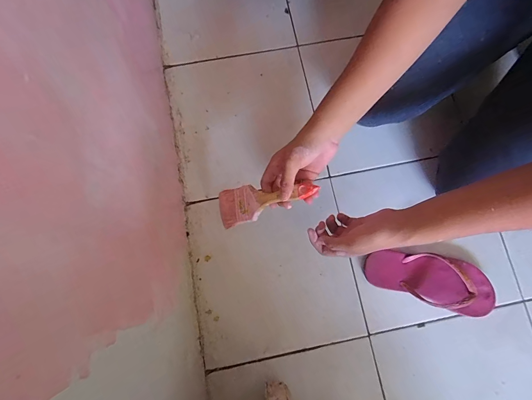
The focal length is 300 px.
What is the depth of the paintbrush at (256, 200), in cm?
48.2
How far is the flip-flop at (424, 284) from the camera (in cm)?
52.7
